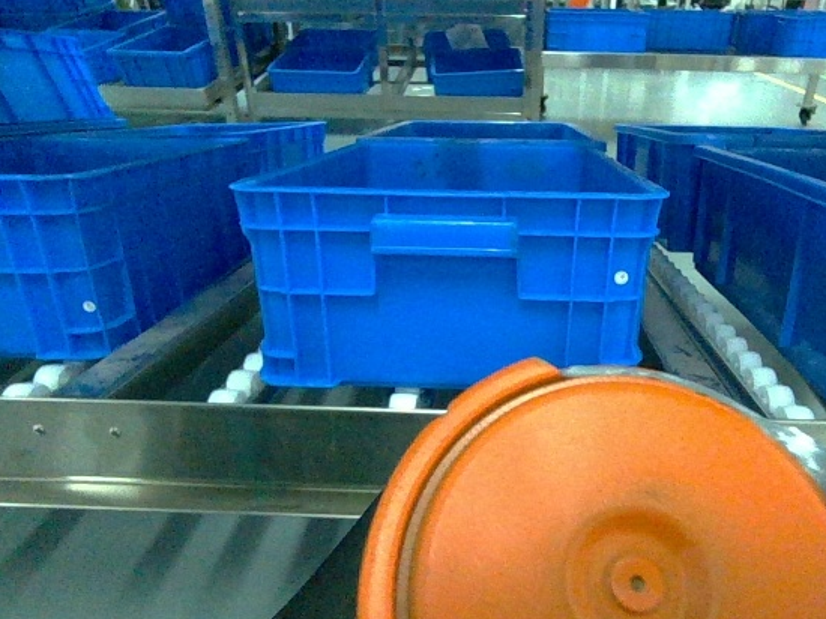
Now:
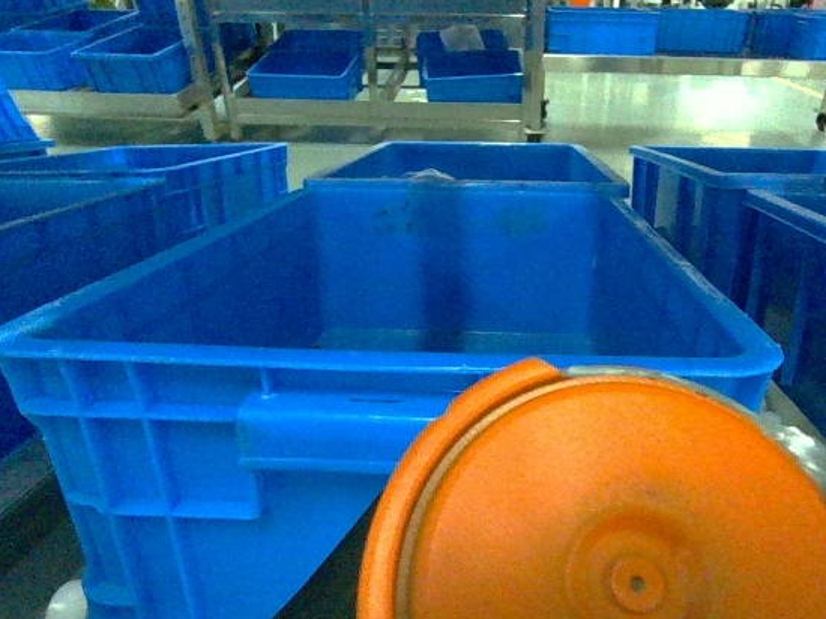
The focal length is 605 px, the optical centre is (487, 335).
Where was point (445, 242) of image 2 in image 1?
[465, 185]
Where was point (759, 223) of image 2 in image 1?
[704, 168]
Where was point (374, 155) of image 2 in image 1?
[400, 129]
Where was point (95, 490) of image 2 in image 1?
[281, 279]
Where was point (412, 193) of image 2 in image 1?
[440, 146]
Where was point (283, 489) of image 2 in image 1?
[389, 277]
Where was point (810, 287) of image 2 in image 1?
[734, 208]
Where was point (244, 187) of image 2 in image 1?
[295, 153]
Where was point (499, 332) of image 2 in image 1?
hidden
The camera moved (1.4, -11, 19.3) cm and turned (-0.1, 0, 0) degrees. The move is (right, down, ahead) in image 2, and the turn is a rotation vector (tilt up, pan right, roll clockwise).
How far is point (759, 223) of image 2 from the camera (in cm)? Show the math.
In image 1: (704, 168)
Lens distortion: small
Corrected for the turn = (704, 168) rotated by (0.1, 0, 0) degrees = (704, 167)
Shift in y = 167 - 223 = -56 px
Pixels from centre = 167 - 335 = -168 px
Depth = (focal length * move down - pixels from centre * move ahead) / shift = (605 * (-11) - (-168) * 19.3) / (-56) = (-6655 - (-3242.4)) / (-56) = -3412.6 / (-56) = 60.9 cm
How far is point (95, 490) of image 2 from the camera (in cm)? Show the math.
In image 1: (281, 279)
Lens distortion: small
Corrected for the turn = (281, 279) rotated by (0.1, 0, 0) degrees = (281, 278)
Shift in y = 278 - 490 = -212 px
Pixels from centre = 278 - 335 = -57 px
Depth = (focal length * move down - pixels from centre * move ahead) / shift = (605 * (-11) - (-57) * 19.3) / (-212) = (-6655 - (-1100.1)) / (-212) = -5554.9 / (-212) = 26.2 cm
